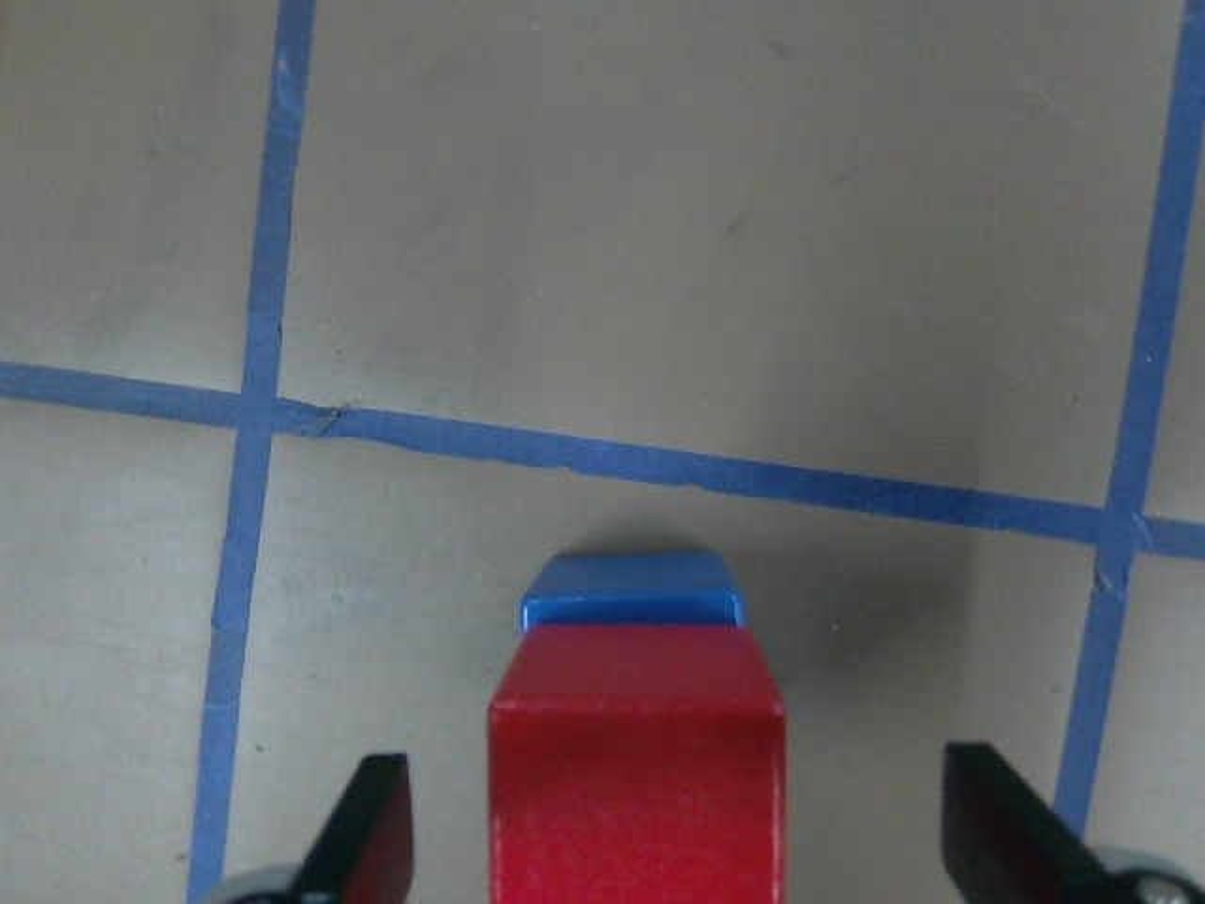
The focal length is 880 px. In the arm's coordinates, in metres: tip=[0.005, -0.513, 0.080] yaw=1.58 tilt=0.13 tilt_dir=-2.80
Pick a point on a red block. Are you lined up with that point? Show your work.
Red block: pixel (637, 784)
Spot straight below the gripper: (670, 767)
Offset right in the image ≈ -0.006 m
Offset up in the image ≈ 0.002 m
Image right, in the arm's axes = (cos(yaw), sin(yaw)) = (cos(1.58), sin(1.58)) = (-0.009, 1.000)
Image up, in the arm's axes = (-sin(yaw), cos(yaw)) = (-1.000, -0.009)
Move = offset right × image right + offset up × image up = -0.006 × (-0.009, 1.000) + 0.002 × (-1.000, -0.009) = (-0.002, -0.006) m
Target = tip + move = (0.005, -0.513) + (-0.002, -0.006) = (0.003, -0.519) m
Length of the move = √((-0.002)² + (-0.006)²) = 0.006 m
Lined up (within 0.02 m)? 0.006 < 0.02, so yes
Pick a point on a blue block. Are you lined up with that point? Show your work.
Blue block: pixel (633, 586)
Spot straight below the gripper: (670, 767)
Offset right in the image ≈ -0.007 m
Offset up in the image ≈ 0.027 m
Image right, in the arm's axes = (cos(yaw), sin(yaw)) = (cos(1.58), sin(1.58)) = (-0.009, 1.000)
Image up, in the arm's axes = (-sin(yaw), cos(yaw)) = (-1.000, -0.009)
Move = offset right × image right + offset up × image up = -0.007 × (-0.009, 1.000) + 0.027 × (-1.000, -0.009) = (-0.027, -0.007) m
Target = tip + move = (0.005, -0.513) + (-0.027, -0.007) = (-0.022, -0.520) m
Length of the move = √((-0.027)² + (-0.007)²) = 0.028 m
Lined up (within 0.02 m)? 0.028 ≥ 0.02, so no
